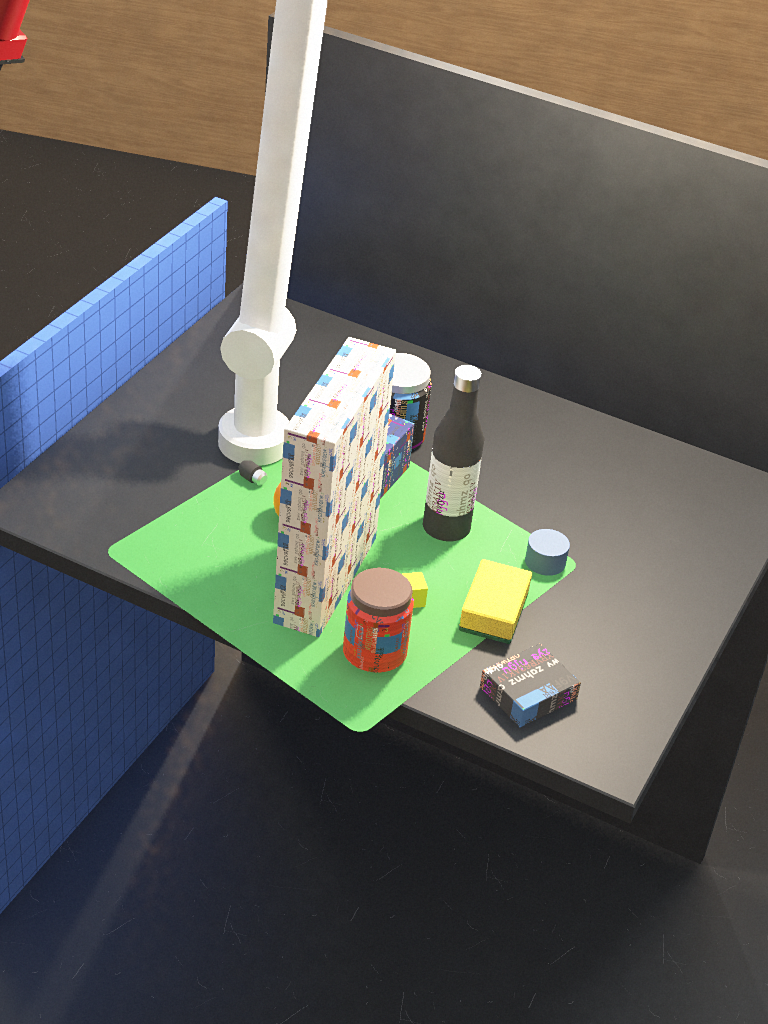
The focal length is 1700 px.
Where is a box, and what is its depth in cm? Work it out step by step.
Location: (529, 685)
Edge pixels: (495, 701), (564, 668)
Apparent span = √((564 − 495)² + (701 − 668)²) = 76 px
Actual span ≈ 8.7 cm
Distance = focal length × actual span ÷ apparent span = 1700 × 8.7 ÷ 76 = 194.6 cm
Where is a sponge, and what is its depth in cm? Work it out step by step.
Location: (495, 601)
Edge pixels: (469, 592), (521, 609)
Apparent span = √((521 − 469)² + (609 − 592)²) = 55 px
Actual span ≈ 6.2 cm
Distance = focal length × actual span ÷ apparent span = 1700 × 6.2 ÷ 55 = 191.6 cm
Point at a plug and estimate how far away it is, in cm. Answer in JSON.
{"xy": [252, 472], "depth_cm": 211.6}
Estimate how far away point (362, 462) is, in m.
1.888
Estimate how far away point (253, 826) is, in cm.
277.7
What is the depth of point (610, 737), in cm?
184.6
